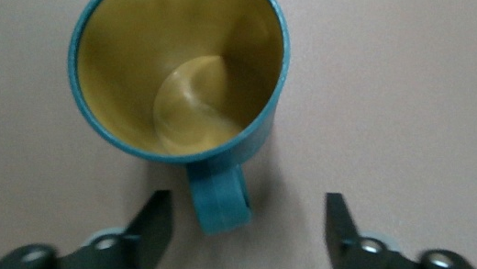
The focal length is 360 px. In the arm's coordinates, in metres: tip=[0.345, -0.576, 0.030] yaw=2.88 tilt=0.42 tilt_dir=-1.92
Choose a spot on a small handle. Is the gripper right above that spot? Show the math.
Small handle: pixel (219, 199)
Going straight down, the gripper lands at: (248, 219)
Error right in the image: about -0.009 m
Error up in the image: about 0.008 m
Image right, in the arm's axes = (cos(yaw), sin(yaw)) = (cos(2.88), sin(2.88)) = (-0.966, 0.259)
Image up, in the arm's axes = (-sin(yaw), cos(yaw)) = (-0.259, -0.966)
Move = error right * image right + error up * image up = -0.009 * (-0.966, 0.259) + 0.008 * (-0.259, -0.966) = (0.007, -0.010) m
Target = tip + move = (0.345, -0.576) + (0.007, -0.010) = (0.352, -0.586) m
Distance to move = sqrt(0.007^2 + (-0.010)^2) = 0.012 m
Lined up (within 0.02 m)? 0.012 < 0.02, so yes
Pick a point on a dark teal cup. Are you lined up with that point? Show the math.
Dark teal cup: pixel (182, 58)
Going straight down, the gripper lands at: (248, 219)
Error right in the image: about -0.041 m
Error up in the image: about 0.091 m
Image right, in the arm's axes = (cos(yaw), sin(yaw)) = (cos(2.88), sin(2.88)) = (-0.966, 0.259)
Image up, in the arm's axes = (-sin(yaw), cos(yaw)) = (-0.259, -0.966)
Move = error right * image right + error up * image up = -0.041 * (-0.966, 0.259) + 0.091 * (-0.259, -0.966) = (0.016, -0.099) m
Target = tip + move = (0.345, -0.576) + (0.016, -0.099) = (0.361, -0.675) m
Distance to move = sqrt(0.016^2 + (-0.099)^2) = 0.100 m
Lined up (within 0.02 m)? 0.100 >= 0.02, so no
